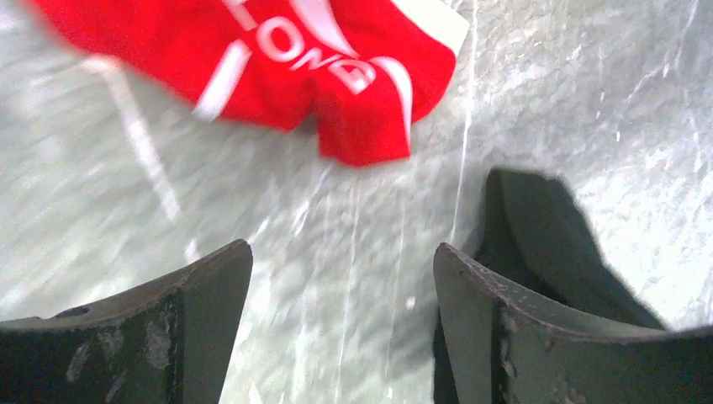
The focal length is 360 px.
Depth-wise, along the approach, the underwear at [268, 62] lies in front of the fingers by 93 millimeters.
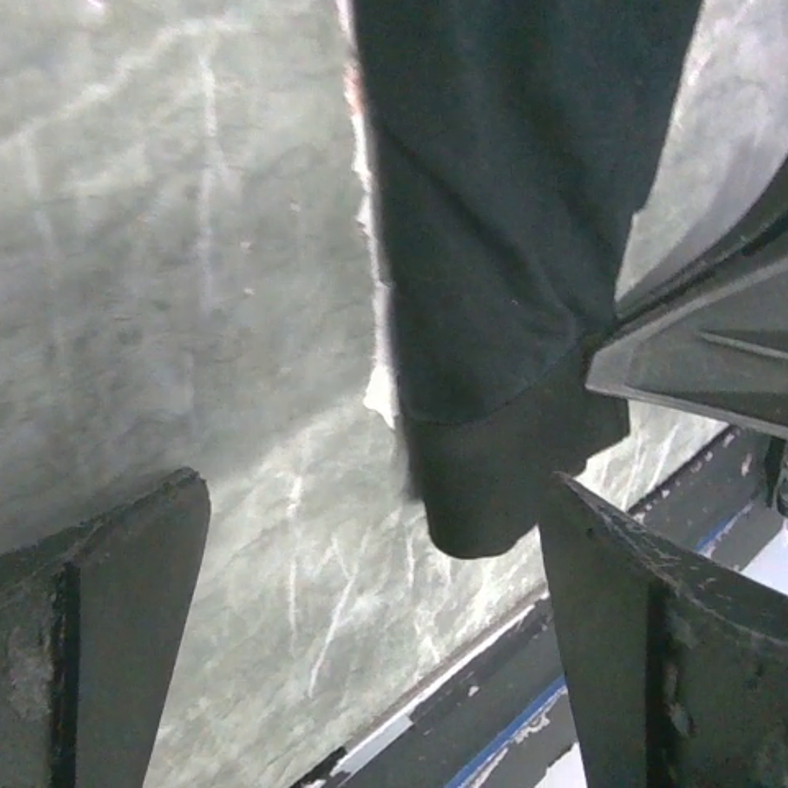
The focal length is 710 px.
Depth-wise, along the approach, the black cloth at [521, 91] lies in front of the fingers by 77 millimeters.
